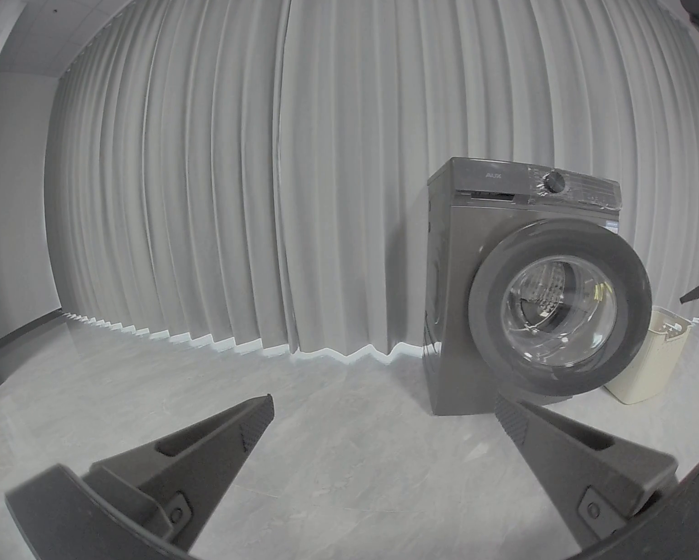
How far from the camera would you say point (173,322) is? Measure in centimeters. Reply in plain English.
Point (173,322) appears at a camera distance of 135.5 centimetres.
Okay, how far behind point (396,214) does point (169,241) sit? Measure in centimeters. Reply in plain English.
Subtracting the depth of point (396,214) from that of point (169,241) gives 19.2 centimetres.
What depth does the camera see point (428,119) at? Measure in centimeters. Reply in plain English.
The z-distance from the camera to point (428,119) is 82.6 centimetres.
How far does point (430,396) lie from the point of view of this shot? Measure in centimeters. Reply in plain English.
From the lens, point (430,396) is about 78.8 centimetres away.
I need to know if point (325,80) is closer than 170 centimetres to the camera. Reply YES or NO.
YES
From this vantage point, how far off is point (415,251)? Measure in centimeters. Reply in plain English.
The depth at point (415,251) is 102.3 centimetres.
